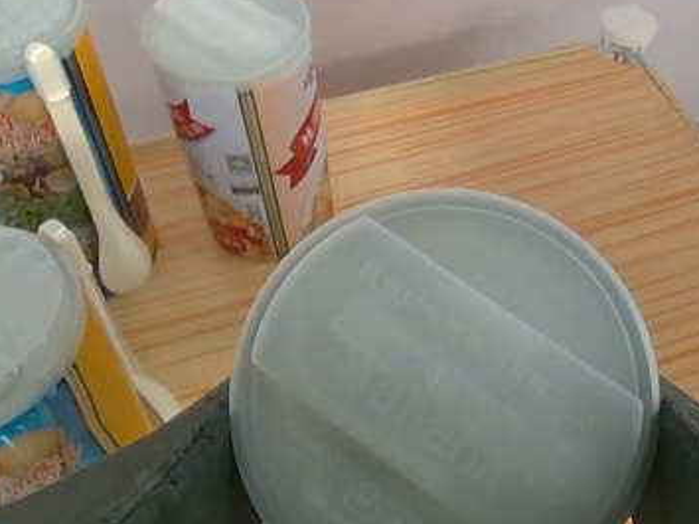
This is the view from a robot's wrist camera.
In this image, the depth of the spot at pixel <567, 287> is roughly 118 millimeters.
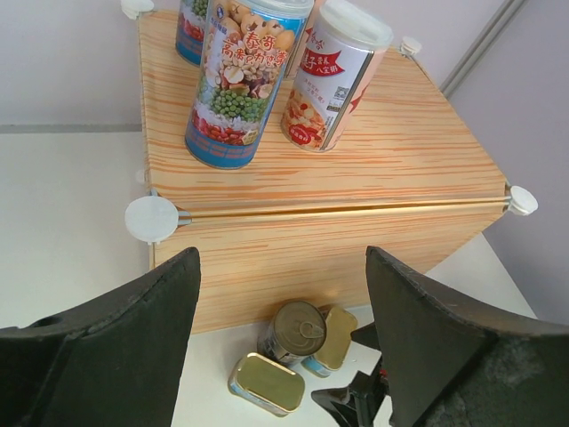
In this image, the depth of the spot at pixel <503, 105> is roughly 799 millimeters.
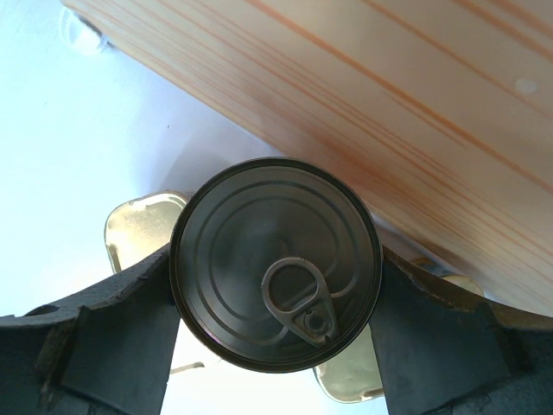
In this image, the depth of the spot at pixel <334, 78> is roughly 83 millimeters.
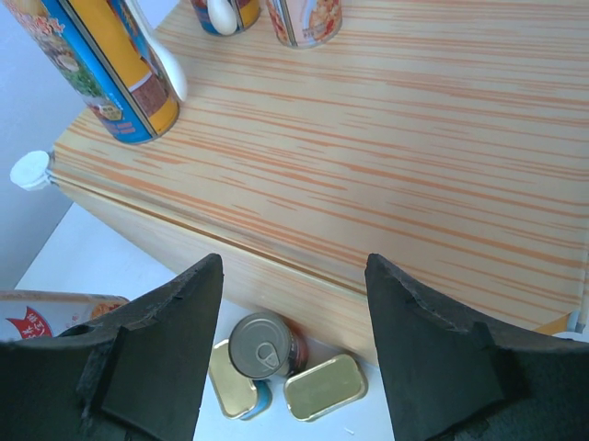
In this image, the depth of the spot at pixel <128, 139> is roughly 297 millimeters.
